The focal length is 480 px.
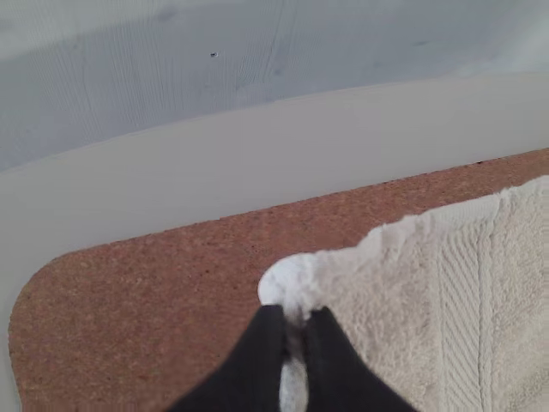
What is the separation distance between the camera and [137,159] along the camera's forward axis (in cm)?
18.4

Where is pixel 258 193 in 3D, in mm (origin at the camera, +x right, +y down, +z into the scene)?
(-15, -8, 186)

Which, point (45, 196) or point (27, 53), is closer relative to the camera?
point (45, 196)

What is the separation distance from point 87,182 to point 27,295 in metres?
0.054

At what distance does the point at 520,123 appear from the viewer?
220mm

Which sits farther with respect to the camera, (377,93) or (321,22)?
(321,22)

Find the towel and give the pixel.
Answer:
[403,293]

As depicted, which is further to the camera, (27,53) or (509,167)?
(27,53)

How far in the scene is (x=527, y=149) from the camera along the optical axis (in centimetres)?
21.5

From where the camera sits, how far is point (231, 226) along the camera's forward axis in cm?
17.9

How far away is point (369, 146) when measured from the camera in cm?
20.1

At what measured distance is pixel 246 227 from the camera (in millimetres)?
180

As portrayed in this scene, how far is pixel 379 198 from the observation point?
0.629 ft

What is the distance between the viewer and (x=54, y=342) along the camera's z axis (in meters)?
0.154

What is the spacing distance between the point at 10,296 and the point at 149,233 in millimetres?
68

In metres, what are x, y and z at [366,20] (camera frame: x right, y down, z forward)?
(0.069, -0.188, 0.421)

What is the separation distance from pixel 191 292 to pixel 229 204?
0.037 metres

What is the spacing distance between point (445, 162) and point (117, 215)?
0.143m
